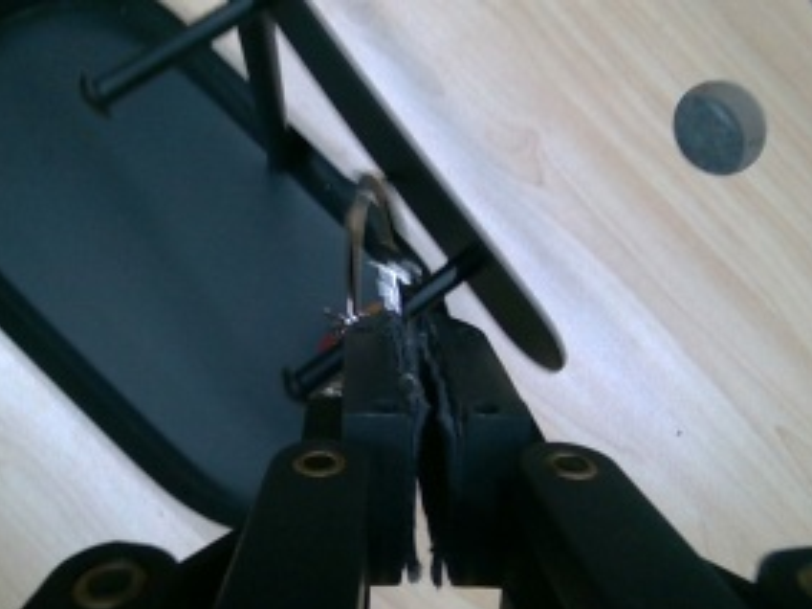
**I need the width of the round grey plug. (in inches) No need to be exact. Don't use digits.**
Two inches

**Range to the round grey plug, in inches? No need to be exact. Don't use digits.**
Thirteen inches

